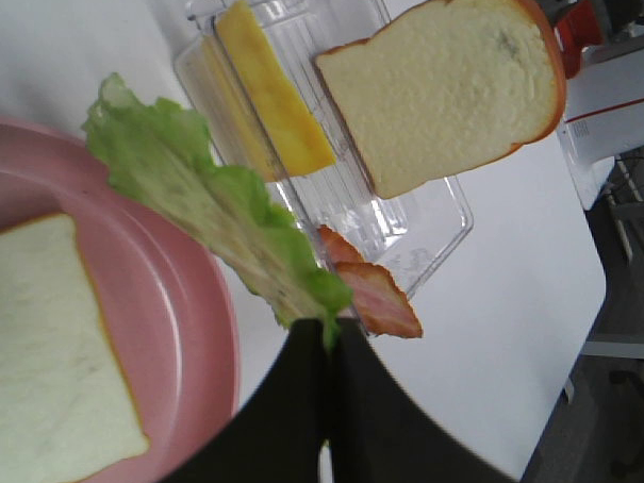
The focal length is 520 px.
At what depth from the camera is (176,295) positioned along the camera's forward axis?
0.250m

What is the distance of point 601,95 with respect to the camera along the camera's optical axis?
1695mm

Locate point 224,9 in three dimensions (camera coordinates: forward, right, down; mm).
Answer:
(247, -47, -111)

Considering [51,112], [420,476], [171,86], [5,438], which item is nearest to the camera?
[420,476]

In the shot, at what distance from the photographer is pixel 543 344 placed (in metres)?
0.523

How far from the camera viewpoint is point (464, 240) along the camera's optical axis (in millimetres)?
452

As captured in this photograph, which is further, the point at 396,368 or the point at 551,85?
the point at 396,368

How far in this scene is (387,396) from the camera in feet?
0.280

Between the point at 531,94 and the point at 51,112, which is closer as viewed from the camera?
the point at 51,112

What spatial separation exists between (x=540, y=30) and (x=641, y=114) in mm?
1660

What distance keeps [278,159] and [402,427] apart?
0.634 ft

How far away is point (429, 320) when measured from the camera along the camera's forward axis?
40.8 centimetres

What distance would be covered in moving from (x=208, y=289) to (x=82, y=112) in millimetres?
102

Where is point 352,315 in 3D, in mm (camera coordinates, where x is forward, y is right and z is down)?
(276, 16, 39)

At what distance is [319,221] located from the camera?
33.5cm

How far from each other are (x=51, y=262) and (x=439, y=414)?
0.302 m

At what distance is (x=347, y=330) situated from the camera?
11.0 centimetres
